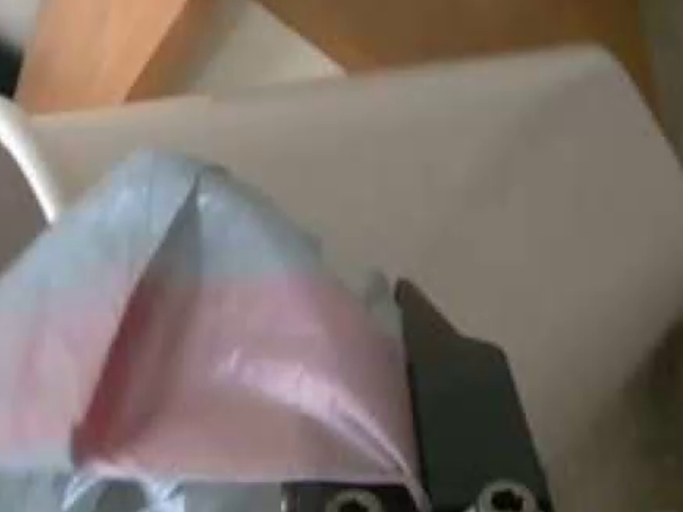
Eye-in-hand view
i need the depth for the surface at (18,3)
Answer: roughly 807 mm
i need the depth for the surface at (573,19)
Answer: roughly 627 mm
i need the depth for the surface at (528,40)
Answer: roughly 555 mm
